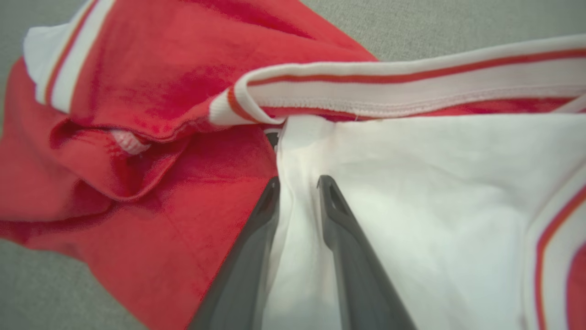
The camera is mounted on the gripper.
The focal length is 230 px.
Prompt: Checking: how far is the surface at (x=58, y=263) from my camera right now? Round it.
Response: Roughly 4in

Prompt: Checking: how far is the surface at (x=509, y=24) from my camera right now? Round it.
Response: Roughly 6in

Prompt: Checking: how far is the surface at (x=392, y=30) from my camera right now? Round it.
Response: Roughly 6in

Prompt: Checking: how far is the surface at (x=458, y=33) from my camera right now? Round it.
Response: Roughly 6in

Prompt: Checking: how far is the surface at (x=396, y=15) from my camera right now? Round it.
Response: Roughly 6in

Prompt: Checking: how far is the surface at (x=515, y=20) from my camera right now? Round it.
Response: Roughly 6in

